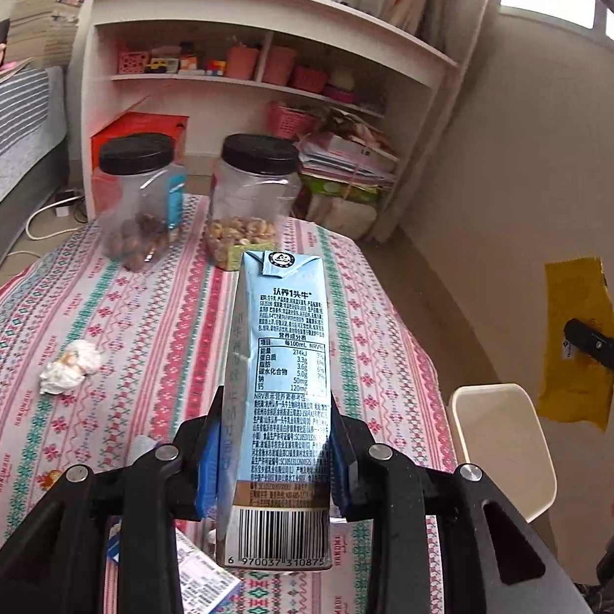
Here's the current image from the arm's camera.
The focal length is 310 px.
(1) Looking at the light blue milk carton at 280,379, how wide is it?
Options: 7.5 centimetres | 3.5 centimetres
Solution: 3.5 centimetres
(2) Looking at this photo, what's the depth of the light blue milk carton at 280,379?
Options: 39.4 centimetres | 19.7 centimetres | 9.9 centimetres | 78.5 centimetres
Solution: 9.9 centimetres
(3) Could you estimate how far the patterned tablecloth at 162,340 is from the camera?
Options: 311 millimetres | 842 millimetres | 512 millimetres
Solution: 311 millimetres
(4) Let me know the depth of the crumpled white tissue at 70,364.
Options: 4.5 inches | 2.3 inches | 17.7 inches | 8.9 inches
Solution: 8.9 inches
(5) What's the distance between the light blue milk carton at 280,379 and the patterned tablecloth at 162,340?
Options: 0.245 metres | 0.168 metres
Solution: 0.245 metres
